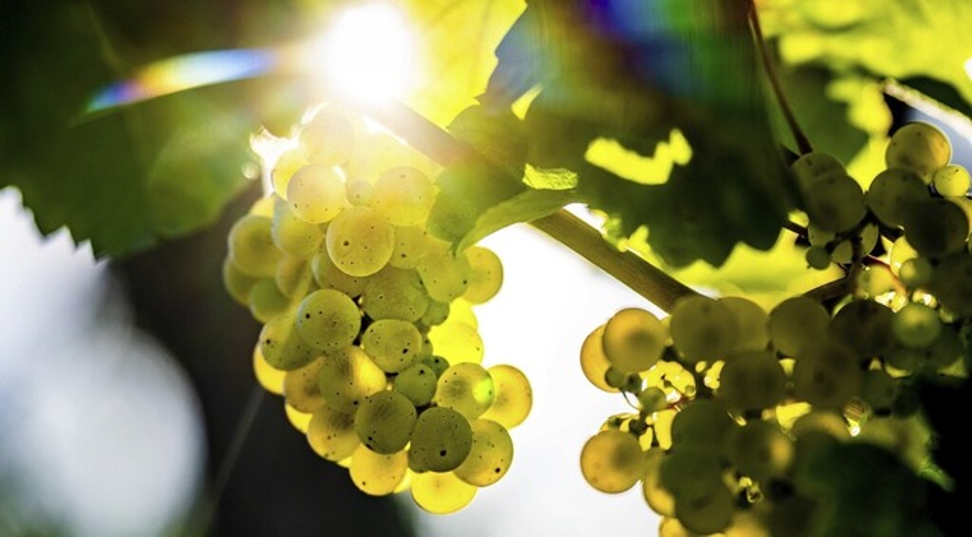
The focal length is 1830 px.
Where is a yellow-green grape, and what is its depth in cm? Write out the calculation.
Pixel: (360, 240)
Opposite edges: (347, 208), (374, 272)
Size in the image = √((374 − 347)² + (272 − 208)²) = 69 px
True size ≈ 1.5 cm
Distance from the camera = focal length × true size / size in the image = 1830 × 1.5 / 69 = 39.8 cm
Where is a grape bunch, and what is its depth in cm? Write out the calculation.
Pixel: (372, 317)
Opposite edges: (296, 129), (457, 508)
Size in the image = √((457 − 296)² + (508 − 129)²) = 412 px
True size ≈ 9.2 cm
Distance from the camera = focal length × true size / size in the image = 1830 × 9.2 / 412 = 40.9 cm
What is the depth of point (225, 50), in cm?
39.7
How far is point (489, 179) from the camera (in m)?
0.378
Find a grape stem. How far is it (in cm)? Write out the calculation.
Pixel: (549, 223)
Opposite edges: (357, 105), (676, 299)
Size in the image = √((676 − 357)² + (299 − 105)²) = 373 px
True size ≈ 7.9 cm
Distance from the camera = focal length × true size / size in the image = 1830 × 7.9 / 373 = 38.8 cm
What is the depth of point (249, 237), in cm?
44.4
